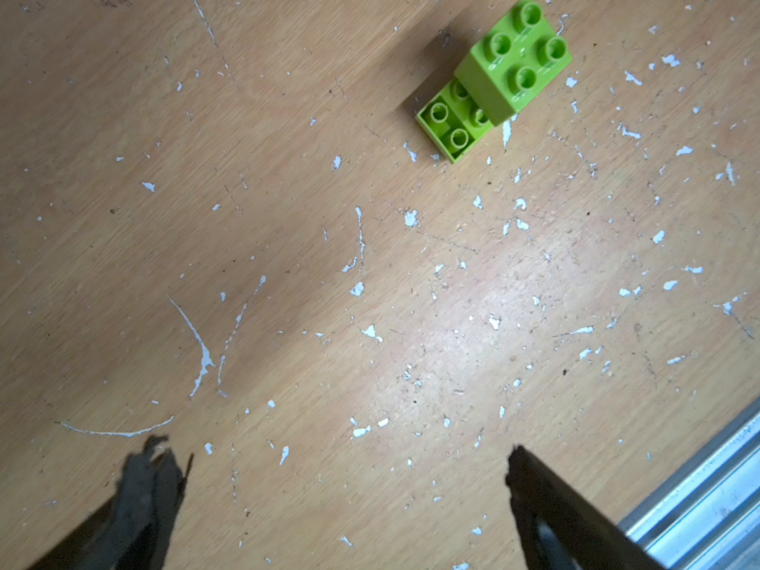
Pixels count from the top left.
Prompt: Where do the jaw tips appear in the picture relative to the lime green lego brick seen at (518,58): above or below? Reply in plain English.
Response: The jaw tips appear below the lime green lego brick seen at (518,58) in the picture.

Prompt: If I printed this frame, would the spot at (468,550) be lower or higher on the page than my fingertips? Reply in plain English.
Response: The spot at (468,550) is lower in the frame.

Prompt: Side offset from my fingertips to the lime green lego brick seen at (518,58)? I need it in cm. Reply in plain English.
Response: The lateral move that lines the hand up with the lime green lego brick seen at (518,58) is 7 cm to the right.

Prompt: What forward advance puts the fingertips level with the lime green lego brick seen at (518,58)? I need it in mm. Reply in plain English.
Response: The forward offset of the lime green lego brick seen at (518,58) from the gripper's fingertips along the gripper's pointing direction is 101 mm.

